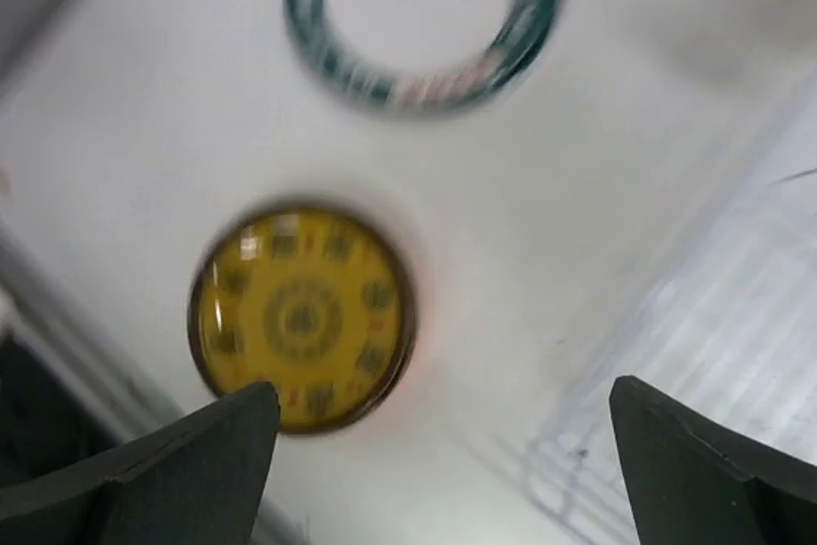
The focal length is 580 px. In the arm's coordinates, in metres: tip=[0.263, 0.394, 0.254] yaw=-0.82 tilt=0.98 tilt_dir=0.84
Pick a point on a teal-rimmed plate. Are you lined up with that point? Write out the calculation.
Teal-rimmed plate: at (433, 93)
Going straight down, the gripper lands at: (508, 379)
Gap right in the image ≈ -0.043 m
Gap up in the image ≈ 0.191 m
Image right, in the arm's axes = (cos(yaw), sin(yaw)) = (cos(-0.82), sin(-0.82)) = (0.682, -0.731)
Image up, in the arm's axes = (-sin(yaw), cos(yaw)) = (0.731, 0.682)
Move = gap right · image right + gap up · image up = -0.043 · (0.682, -0.731) + 0.191 · (0.731, 0.682) = (0.110, 0.162) m
New position = tip + move = (0.263, 0.394) + (0.110, 0.162) = (0.373, 0.556) m
Distance to move = √(0.110² + 0.162²) = 0.196 m
Lined up (within 0.02 m)? 0.196 ≥ 0.02, so no
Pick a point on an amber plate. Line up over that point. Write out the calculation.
Amber plate: at (302, 318)
Going straight down, the gripper lands at: (508, 379)
Gap right in the image ≈ -0.133 m
Gap up in the image ≈ 0.042 m
Image right, in the arm's axes = (cos(yaw), sin(yaw)) = (cos(-0.82), sin(-0.82)) = (0.682, -0.731)
Image up, in the arm's axes = (-sin(yaw), cos(yaw)) = (0.731, 0.682)
Move = gap right · image right + gap up · image up = -0.133 · (0.682, -0.731) + 0.042 · (0.731, 0.682) = (-0.060, 0.126) m
New position = tip + move = (0.263, 0.394) + (-0.060, 0.126) = (0.203, 0.520) m
Distance to move = √((-0.060)² + 0.126²) = 0.140 m
Lined up before the move (within 0.02 m)? 0.140 ≥ 0.02, so no
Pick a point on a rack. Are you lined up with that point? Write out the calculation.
Rack: at (814, 295)
Going straight down, the gripper lands at: (508, 379)
Gap right in the image ≈ 0.189 m
Gap up in the image ≈ 0.049 m
Image right, in the arm's axes = (cos(yaw), sin(yaw)) = (cos(-0.82), sin(-0.82)) = (0.682, -0.731)
Image up, in the arm's axes = (-sin(yaw), cos(yaw)) = (0.731, 0.682)
Move = gap right · image right + gap up · image up = 0.189 · (0.682, -0.731) + 0.049 · (0.731, 0.682) = (0.165, -0.105) m
New position = tip + move = (0.263, 0.394) + (0.165, -0.105) = (0.428, 0.289) m
Distance to move = √(0.165² + (-0.105)²) = 0.196 m
Lined up (within 0.02 m)? 0.196 ≥ 0.02, so no
